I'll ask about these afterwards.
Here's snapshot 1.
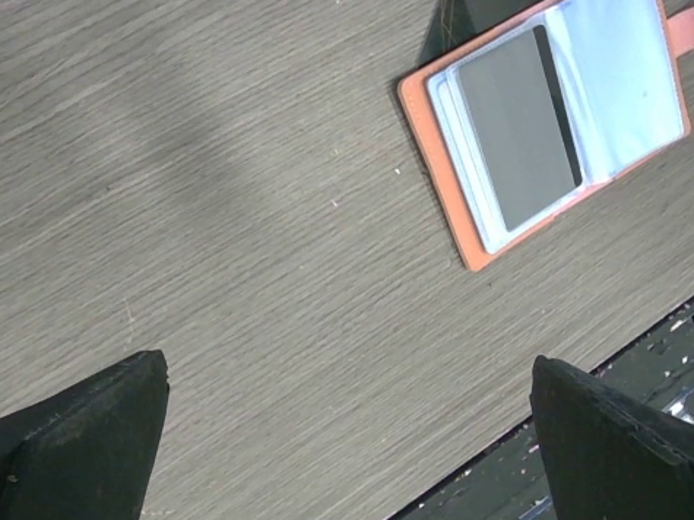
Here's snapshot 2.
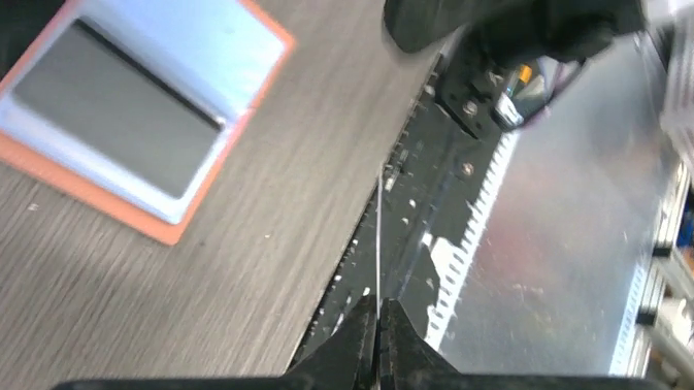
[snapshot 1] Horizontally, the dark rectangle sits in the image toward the right.
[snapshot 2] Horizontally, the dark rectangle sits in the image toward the left.
